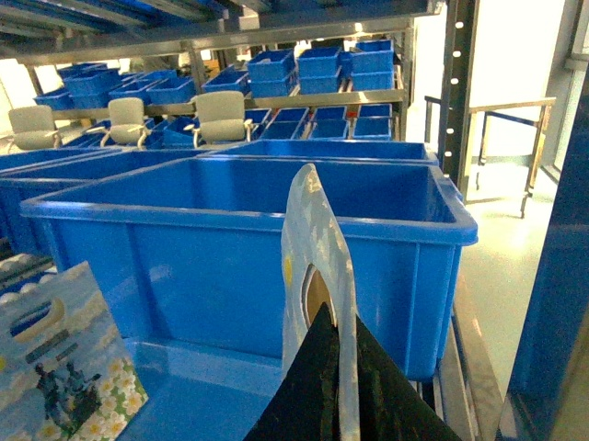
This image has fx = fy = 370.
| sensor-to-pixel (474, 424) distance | 32.3 centimetres |
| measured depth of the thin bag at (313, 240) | 11.3 centimetres |
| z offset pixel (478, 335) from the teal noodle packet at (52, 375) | not in the image |
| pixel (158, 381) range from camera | 40.2 centimetres |
